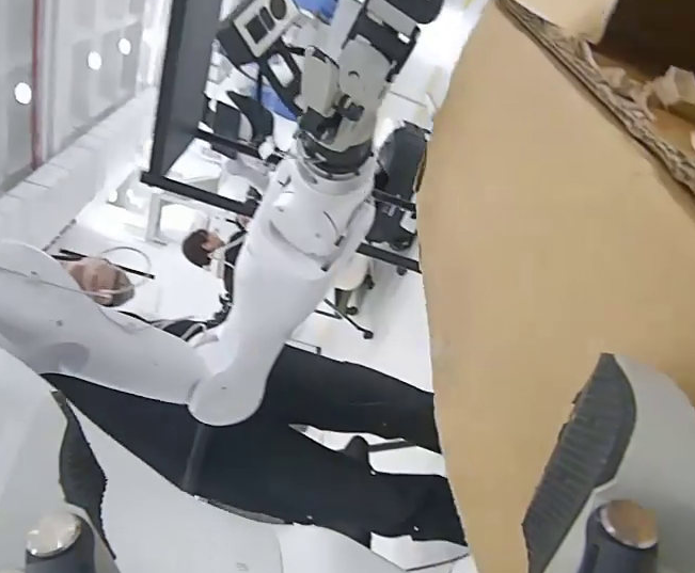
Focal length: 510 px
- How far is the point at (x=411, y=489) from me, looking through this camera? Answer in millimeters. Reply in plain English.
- In camera coordinates, the point at (x=411, y=489) has a depth of 1110 mm.
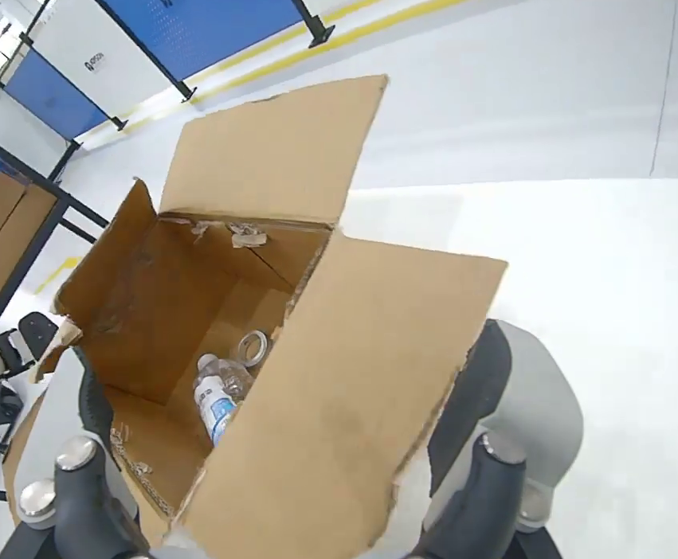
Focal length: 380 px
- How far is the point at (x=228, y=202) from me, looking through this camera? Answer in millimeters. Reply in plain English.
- In camera coordinates, the point at (x=228, y=202) has a depth of 369 mm.
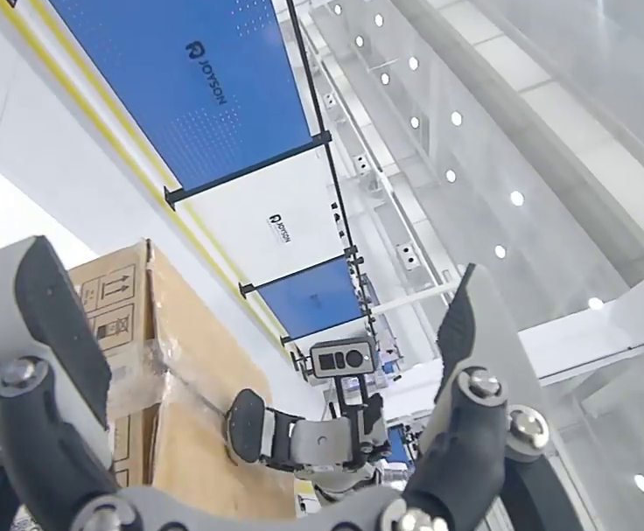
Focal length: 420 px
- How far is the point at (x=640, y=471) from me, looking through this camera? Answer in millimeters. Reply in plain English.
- In camera coordinates, the point at (x=640, y=471) has a depth of 7622 mm.
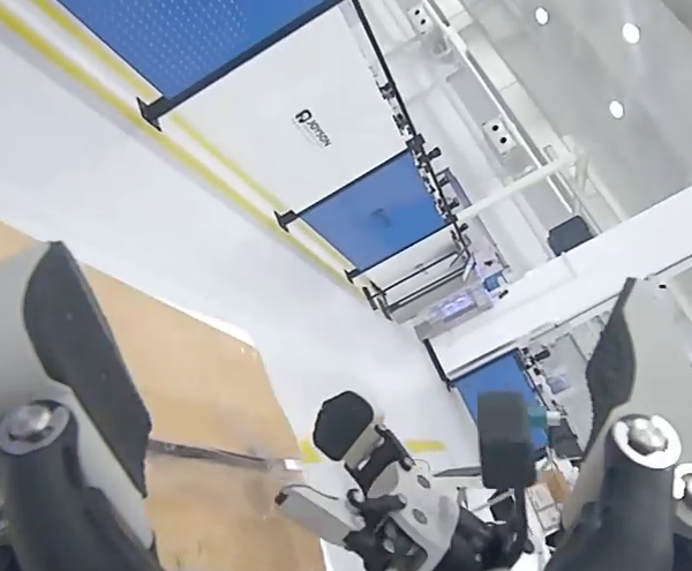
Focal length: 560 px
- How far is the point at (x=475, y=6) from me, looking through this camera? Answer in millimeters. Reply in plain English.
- In camera coordinates, the point at (x=475, y=6) has a depth of 9025 mm.
